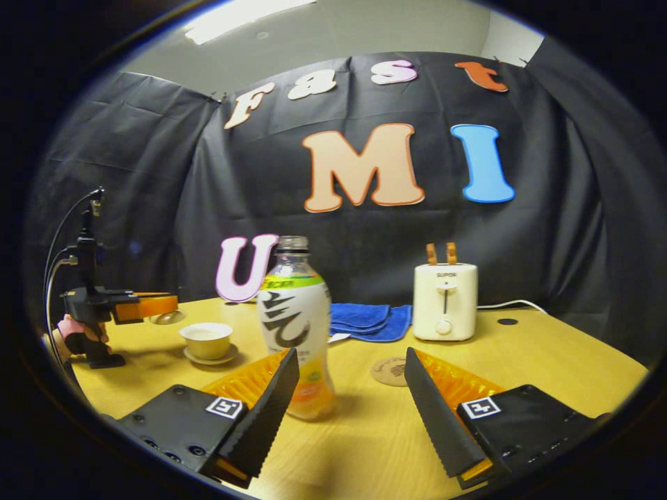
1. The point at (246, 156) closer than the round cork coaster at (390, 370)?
No
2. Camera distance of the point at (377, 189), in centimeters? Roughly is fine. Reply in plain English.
The point at (377, 189) sits 64 cm from the camera.
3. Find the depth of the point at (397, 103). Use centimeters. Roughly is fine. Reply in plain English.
The depth of the point at (397, 103) is 60 cm.
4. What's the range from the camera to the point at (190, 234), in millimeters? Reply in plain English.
From the viewpoint of this photo, the point at (190, 234) is 889 mm away.
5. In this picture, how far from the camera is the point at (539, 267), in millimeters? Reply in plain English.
In this image, the depth of the point at (539, 267) is roughly 447 mm.
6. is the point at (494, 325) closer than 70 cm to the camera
Yes
